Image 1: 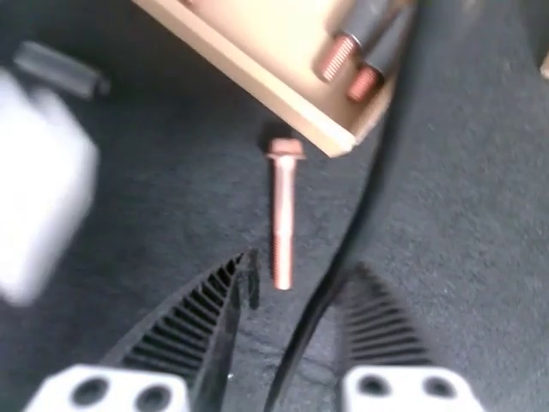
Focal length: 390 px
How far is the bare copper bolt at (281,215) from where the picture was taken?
191 millimetres, roughly.
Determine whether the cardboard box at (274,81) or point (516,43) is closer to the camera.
The closer one is the cardboard box at (274,81).
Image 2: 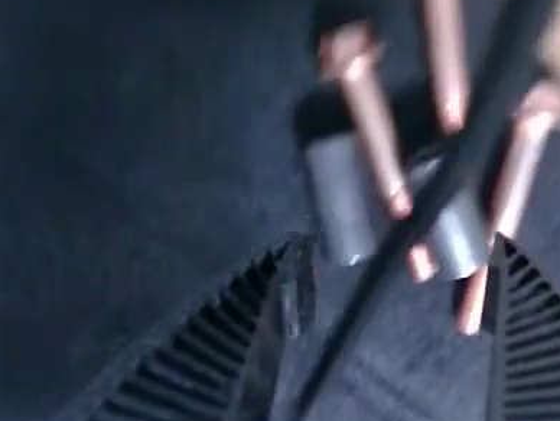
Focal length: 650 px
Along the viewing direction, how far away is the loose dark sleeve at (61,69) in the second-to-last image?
About 192 millimetres from the camera.
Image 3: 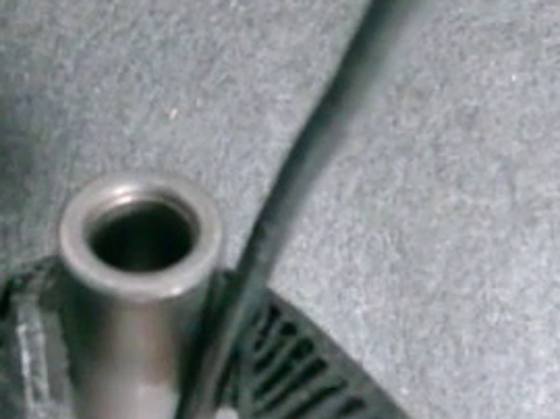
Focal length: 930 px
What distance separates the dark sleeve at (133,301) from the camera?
Roughly 104 millimetres.
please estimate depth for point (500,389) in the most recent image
Its depth is about 180 millimetres.
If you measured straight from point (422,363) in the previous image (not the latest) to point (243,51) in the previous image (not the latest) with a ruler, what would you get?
Just about 111 millimetres.
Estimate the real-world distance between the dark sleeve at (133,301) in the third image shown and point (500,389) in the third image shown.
Roughly 97 millimetres in a straight line.
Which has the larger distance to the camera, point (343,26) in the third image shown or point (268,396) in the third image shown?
I'd go with point (343,26) in the third image shown.
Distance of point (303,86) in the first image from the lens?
The camera is 195 millimetres from point (303,86) in the first image.
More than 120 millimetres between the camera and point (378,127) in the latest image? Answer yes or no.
Yes
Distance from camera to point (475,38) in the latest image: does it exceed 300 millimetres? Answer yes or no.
No
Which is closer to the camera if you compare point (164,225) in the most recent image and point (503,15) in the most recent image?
point (164,225) in the most recent image
